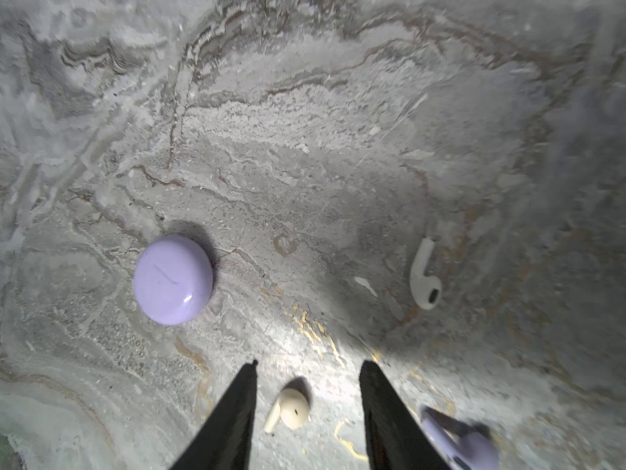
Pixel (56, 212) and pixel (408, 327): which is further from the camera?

pixel (56, 212)

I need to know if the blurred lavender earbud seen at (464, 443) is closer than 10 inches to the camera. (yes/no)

yes

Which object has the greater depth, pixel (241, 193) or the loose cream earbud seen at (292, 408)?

pixel (241, 193)

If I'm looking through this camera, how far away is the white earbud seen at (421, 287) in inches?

5.0 inches

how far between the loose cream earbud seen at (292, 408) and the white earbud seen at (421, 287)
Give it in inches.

3.5 inches

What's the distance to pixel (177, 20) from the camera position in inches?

6.9 inches

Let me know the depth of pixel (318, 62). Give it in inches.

5.9 inches

